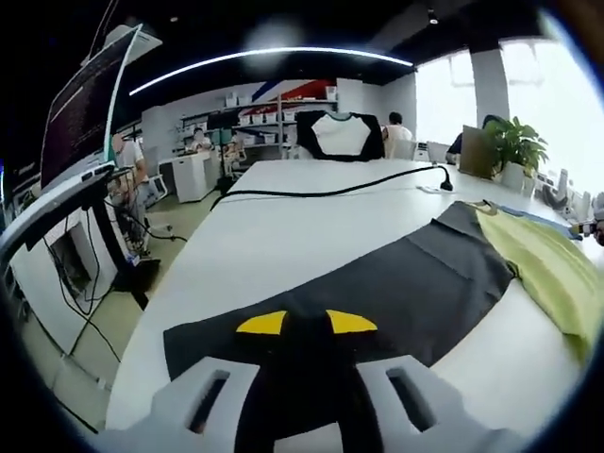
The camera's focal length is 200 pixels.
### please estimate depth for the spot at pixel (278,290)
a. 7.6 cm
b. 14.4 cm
b

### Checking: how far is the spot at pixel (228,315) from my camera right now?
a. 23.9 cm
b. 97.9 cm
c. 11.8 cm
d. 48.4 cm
c

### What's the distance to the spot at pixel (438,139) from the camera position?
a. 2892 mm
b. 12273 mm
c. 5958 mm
a

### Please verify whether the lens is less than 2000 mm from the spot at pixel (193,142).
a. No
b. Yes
a

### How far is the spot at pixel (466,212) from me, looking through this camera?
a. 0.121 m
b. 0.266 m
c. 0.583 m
b

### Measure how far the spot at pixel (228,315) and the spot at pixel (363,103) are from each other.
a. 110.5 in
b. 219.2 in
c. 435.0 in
b

